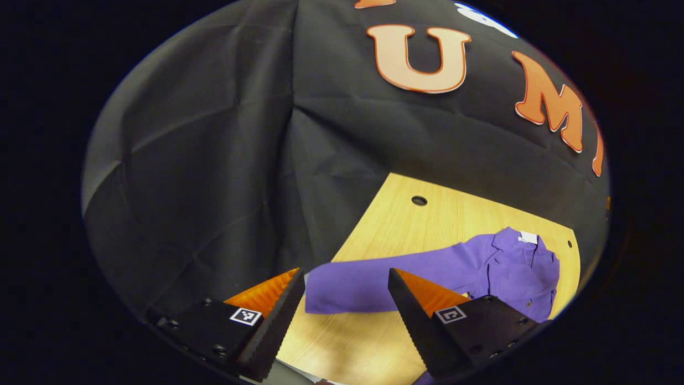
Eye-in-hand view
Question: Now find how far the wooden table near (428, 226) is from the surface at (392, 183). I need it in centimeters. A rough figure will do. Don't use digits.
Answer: Twenty-seven centimetres

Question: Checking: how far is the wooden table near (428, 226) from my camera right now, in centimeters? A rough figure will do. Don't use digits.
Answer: Forty-six centimetres

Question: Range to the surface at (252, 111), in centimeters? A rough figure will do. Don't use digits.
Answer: Forty-six centimetres

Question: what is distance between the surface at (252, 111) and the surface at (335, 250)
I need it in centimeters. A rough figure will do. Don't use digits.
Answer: Ninety-two centimetres

